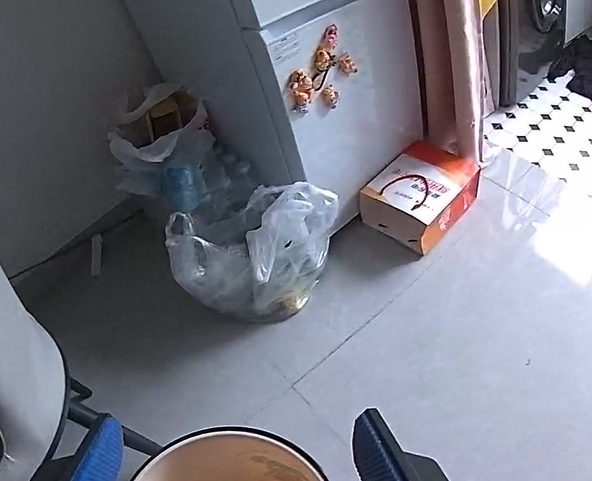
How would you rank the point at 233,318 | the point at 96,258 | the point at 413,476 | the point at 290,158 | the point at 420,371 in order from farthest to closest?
the point at 96,258, the point at 233,318, the point at 290,158, the point at 420,371, the point at 413,476

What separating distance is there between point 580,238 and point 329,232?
67.2 centimetres

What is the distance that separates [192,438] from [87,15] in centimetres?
104.2

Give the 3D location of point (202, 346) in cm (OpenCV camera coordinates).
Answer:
(-21.3, 24.2, 96.9)

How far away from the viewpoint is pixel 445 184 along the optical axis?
1027 millimetres

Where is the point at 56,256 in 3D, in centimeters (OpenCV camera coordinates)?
(-73.9, 3.3, 122.3)

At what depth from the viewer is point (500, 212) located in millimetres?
1077

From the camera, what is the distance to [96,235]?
4.202 feet

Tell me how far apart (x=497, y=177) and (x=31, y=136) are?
1280mm

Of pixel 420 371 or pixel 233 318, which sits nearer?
pixel 420 371

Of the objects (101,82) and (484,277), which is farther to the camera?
(101,82)

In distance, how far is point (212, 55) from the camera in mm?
865

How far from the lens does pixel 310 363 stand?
2.930 ft

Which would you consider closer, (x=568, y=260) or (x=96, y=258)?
(x=568, y=260)

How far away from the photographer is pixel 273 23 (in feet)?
2.332

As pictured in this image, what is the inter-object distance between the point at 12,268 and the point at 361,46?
113.4cm

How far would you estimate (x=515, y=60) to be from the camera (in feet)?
4.156

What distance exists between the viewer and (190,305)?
105.8 cm

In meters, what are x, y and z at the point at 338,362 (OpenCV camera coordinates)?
(0.091, 0.249, 0.886)

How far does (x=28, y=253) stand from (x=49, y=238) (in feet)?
0.268

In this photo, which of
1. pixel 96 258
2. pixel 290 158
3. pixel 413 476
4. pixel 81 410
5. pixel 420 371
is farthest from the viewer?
pixel 96 258

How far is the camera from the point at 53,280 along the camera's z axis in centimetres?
122.3

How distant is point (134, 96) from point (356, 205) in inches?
26.07
